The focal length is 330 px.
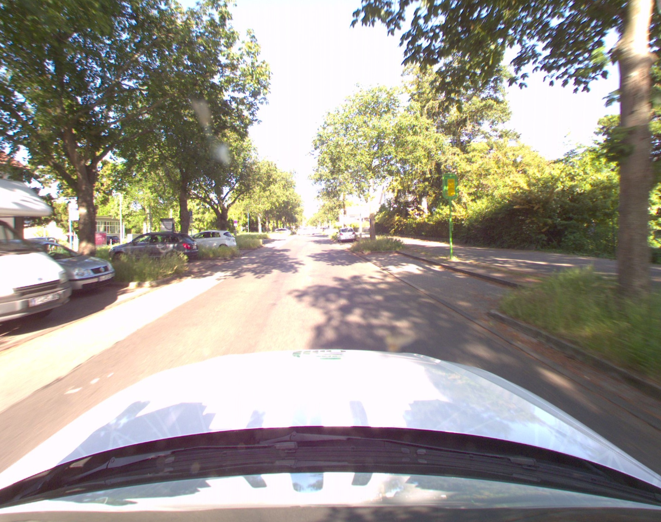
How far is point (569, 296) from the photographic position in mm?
4935

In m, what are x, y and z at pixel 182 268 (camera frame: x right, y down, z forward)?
(-5.19, 0.24, 11.46)

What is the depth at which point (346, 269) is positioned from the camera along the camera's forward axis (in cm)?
1229

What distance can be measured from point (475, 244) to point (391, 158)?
7.11 metres

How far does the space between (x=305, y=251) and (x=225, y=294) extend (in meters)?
12.8

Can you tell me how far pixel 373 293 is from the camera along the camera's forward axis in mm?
7895

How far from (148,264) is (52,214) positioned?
423 centimetres

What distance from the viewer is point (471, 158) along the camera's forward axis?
71.7 feet

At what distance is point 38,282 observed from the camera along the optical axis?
5.29m

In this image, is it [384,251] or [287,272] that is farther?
[384,251]

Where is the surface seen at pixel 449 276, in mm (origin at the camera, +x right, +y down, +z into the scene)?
(3523, 411, 10156)

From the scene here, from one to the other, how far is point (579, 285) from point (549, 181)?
12.0 m

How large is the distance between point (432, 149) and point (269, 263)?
13.1m

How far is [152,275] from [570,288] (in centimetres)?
1020

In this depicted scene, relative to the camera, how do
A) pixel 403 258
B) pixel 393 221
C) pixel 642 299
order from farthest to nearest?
pixel 393 221
pixel 403 258
pixel 642 299

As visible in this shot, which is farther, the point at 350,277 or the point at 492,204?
the point at 492,204

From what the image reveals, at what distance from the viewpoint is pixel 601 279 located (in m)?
5.25

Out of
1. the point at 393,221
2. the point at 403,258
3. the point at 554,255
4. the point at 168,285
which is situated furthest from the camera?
the point at 393,221

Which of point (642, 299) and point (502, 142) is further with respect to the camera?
point (502, 142)

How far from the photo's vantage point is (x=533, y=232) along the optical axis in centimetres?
1468

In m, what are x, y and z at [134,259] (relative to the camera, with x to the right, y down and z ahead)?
(-6.16, -0.05, 10.19)

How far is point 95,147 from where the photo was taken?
10326 millimetres

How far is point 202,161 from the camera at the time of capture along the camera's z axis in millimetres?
14733
